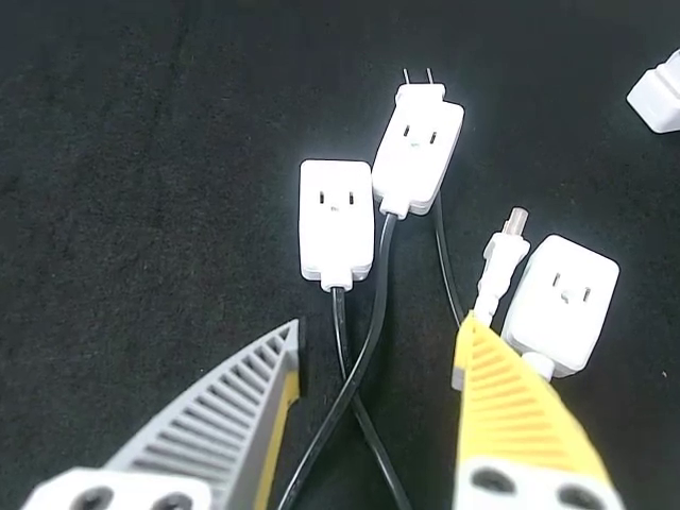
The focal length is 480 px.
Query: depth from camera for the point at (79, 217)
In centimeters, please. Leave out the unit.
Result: 20.4
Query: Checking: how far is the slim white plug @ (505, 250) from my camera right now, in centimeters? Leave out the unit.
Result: 19.0
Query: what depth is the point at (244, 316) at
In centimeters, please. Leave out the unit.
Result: 19.0
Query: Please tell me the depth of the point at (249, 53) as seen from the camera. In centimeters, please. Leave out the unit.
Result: 25.7
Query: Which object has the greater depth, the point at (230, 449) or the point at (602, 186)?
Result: point at (602, 186)
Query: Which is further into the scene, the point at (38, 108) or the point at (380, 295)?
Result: point at (38, 108)
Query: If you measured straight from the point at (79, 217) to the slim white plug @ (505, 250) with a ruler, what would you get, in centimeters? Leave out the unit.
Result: 17.5
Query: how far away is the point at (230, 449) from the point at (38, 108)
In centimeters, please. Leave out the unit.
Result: 21.3
